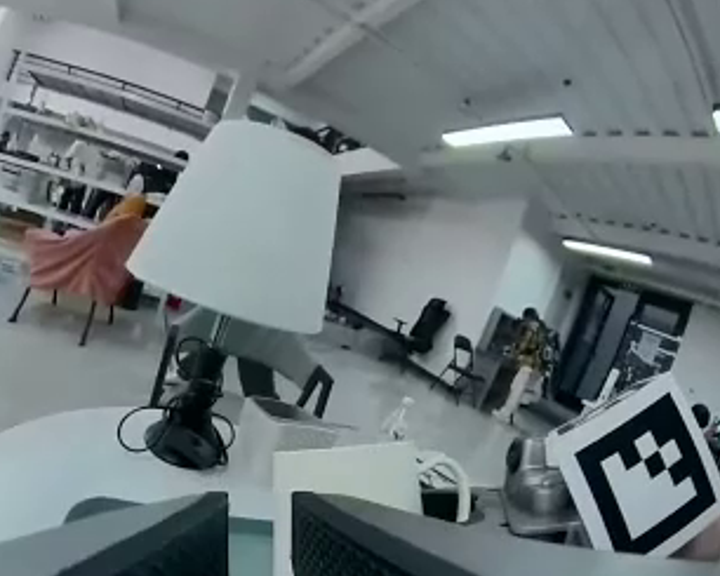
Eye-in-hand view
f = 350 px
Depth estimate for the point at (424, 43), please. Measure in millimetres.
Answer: 2656 millimetres.
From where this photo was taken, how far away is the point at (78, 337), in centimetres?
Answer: 171.9 centimetres.
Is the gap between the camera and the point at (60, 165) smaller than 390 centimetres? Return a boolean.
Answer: True
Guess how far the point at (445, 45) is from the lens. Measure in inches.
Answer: 102.5 inches.
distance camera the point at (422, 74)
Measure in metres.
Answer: 3.088 metres.
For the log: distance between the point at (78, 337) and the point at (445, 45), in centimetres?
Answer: 337.5 centimetres.
